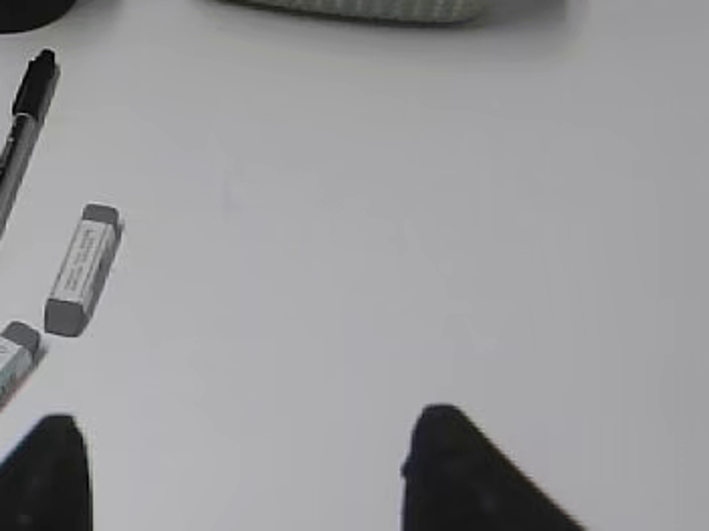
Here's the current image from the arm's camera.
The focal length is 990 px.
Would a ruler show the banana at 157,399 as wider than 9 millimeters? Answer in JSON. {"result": null}
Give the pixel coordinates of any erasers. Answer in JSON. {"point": [79, 269]}
